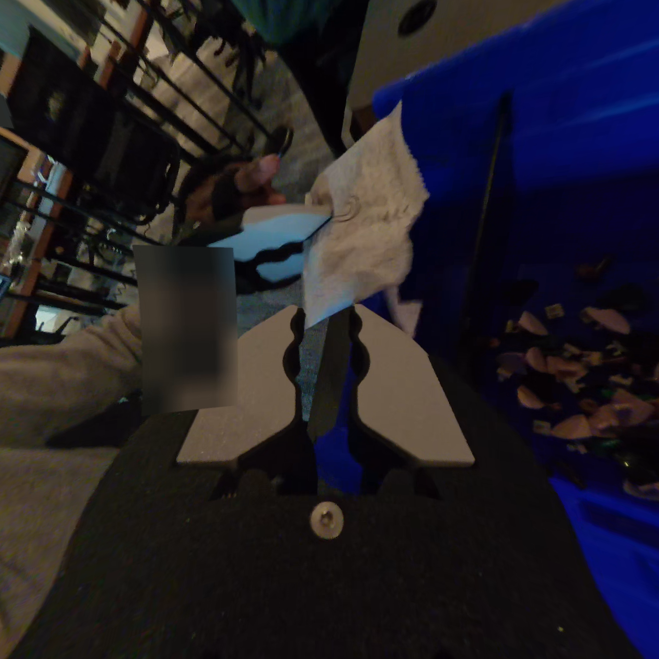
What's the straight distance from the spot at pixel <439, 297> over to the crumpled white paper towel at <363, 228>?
100 mm.
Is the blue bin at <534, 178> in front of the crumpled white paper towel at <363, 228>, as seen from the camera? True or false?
False.
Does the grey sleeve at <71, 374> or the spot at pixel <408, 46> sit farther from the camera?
The grey sleeve at <71, 374>.
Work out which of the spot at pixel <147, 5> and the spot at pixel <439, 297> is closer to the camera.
The spot at pixel <439, 297>.
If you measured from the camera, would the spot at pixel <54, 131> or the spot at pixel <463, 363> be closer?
The spot at pixel <463, 363>.
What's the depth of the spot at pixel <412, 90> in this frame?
150 mm.
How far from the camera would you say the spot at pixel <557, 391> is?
164 mm.
